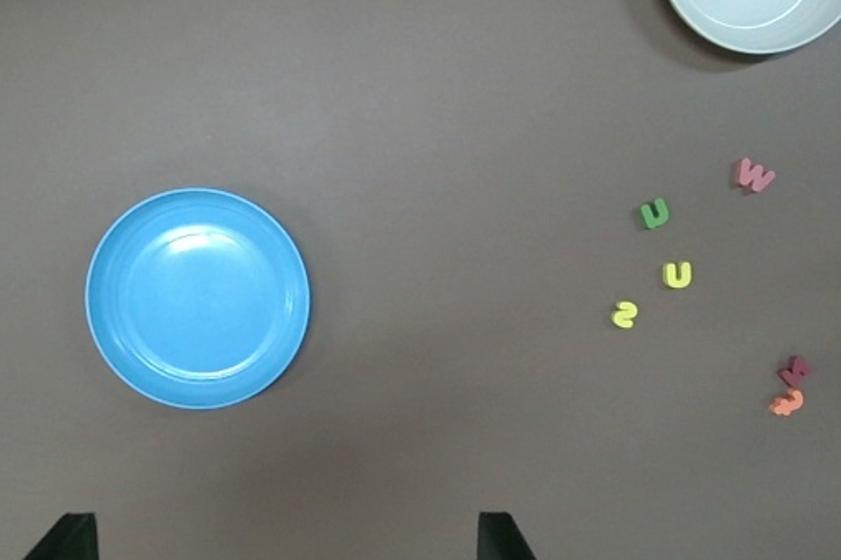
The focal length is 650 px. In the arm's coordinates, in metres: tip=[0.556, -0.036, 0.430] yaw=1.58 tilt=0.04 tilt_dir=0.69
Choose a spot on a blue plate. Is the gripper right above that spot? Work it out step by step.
Blue plate: pixel (198, 291)
Going straight down, the gripper lands at: (307, 297)
Error right in the image ≈ -0.100 m
Error up in the image ≈ 0.005 m
Image right, in the arm's axes = (cos(yaw), sin(yaw)) = (cos(1.58), sin(1.58)) = (-0.009, 1.000)
Image up, in the arm's axes = (-sin(yaw), cos(yaw)) = (-1.000, -0.009)
Move = error right * image right + error up * image up = -0.100 * (-0.009, 1.000) + 0.005 * (-1.000, -0.009) = (-0.004, -0.100) m
New position = tip + move = (0.556, -0.036) + (-0.004, -0.100) = (0.552, -0.136) m
Length of the move = sqrt((-0.004)^2 + (-0.100)^2) = 0.100 m
Lined up (within 0.02 m)? 0.100 >= 0.02, so no
